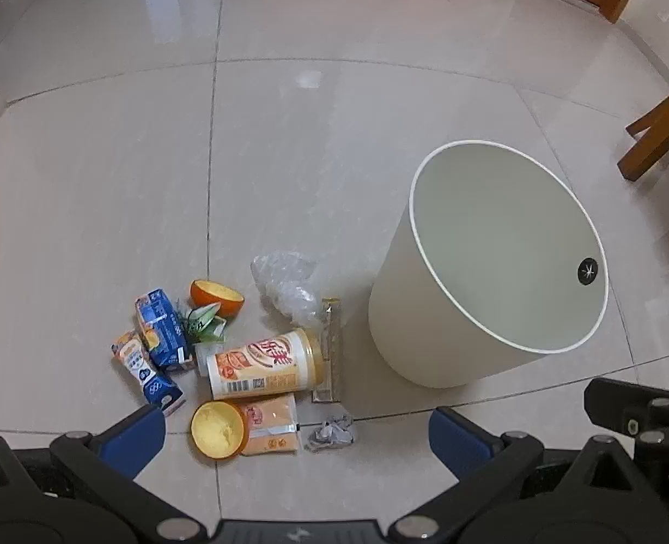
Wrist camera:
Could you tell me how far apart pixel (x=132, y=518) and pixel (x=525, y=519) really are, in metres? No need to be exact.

approximately 0.07 m

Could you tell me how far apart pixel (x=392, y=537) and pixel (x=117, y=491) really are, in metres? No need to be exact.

approximately 0.05 m

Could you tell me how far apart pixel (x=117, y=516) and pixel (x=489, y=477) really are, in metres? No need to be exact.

approximately 0.07 m

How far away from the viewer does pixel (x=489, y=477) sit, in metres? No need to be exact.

approximately 0.07 m

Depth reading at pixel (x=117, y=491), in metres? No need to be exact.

approximately 0.06 m

